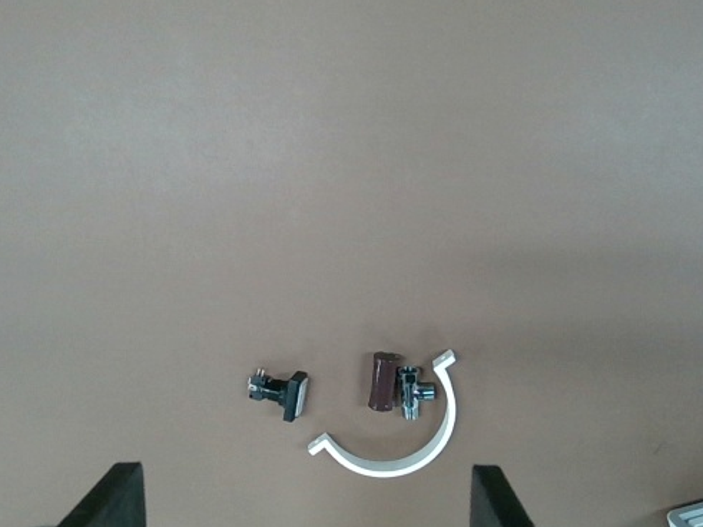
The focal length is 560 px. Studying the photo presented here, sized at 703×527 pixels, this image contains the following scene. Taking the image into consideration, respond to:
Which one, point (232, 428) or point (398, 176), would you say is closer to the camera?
point (398, 176)

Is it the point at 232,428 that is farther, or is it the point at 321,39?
the point at 232,428

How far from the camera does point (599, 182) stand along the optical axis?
592mm

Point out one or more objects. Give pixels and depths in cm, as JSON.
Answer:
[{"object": "white curved clip", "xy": [378, 467], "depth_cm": 63.0}]

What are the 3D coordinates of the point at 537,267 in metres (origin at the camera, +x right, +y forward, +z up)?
(0.202, 0.606, -0.004)

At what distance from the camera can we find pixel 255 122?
0.59 meters

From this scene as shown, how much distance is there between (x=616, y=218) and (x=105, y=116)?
0.56 meters

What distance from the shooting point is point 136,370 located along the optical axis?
635 millimetres

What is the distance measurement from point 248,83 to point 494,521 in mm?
542

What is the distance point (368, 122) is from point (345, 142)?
32mm

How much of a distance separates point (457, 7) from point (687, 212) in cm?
32.4

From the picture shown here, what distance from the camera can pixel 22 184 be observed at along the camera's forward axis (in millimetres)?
607

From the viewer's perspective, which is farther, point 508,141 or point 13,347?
point 13,347

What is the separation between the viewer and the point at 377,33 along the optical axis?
0.58 meters

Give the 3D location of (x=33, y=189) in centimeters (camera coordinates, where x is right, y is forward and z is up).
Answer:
(-35.1, 60.7, 8.1)

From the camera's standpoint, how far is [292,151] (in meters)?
0.59

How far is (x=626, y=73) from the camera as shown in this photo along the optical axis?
0.57 metres

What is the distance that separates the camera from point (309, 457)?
2.115ft
